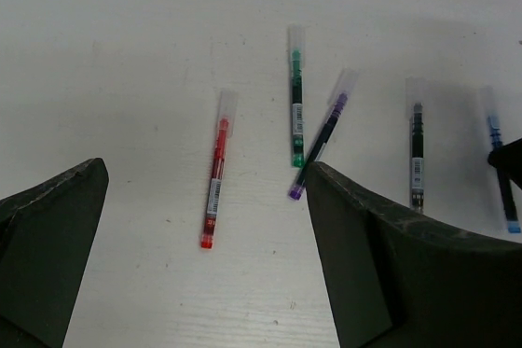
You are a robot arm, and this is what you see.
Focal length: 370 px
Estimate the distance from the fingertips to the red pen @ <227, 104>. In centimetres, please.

It's 19.5 cm.

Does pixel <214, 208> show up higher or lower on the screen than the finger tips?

Pixel <214, 208> is lower in the image.

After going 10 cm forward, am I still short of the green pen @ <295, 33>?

Yes.

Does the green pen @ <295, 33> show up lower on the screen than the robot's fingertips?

No.

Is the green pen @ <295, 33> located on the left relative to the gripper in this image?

No.

